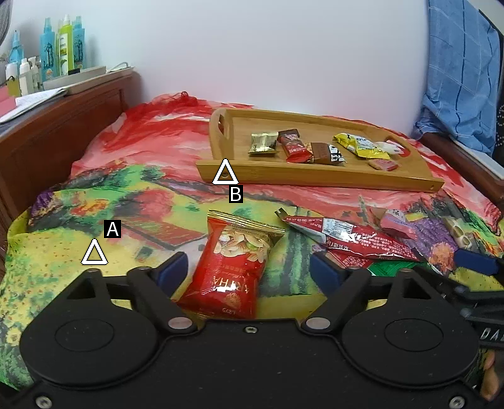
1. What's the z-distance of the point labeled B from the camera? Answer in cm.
25.7 centimetres.
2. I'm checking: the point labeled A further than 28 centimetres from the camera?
No.
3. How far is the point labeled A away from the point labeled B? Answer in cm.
16.1 centimetres.
